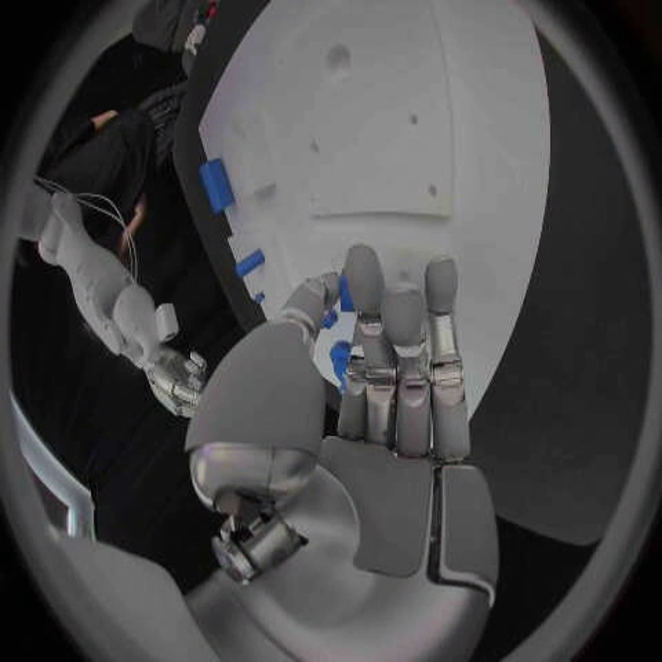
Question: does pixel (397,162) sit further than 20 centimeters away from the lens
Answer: No.

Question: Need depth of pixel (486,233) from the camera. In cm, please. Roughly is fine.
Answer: Looks like 8 centimeters.

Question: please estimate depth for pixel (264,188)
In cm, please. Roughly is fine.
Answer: 17 centimeters, roughly.

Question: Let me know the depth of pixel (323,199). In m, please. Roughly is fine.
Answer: The depth is 0.13 meters.

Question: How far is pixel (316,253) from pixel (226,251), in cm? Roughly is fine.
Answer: 29 centimeters

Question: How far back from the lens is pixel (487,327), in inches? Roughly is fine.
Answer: It's roughly 4 inches from the lens.

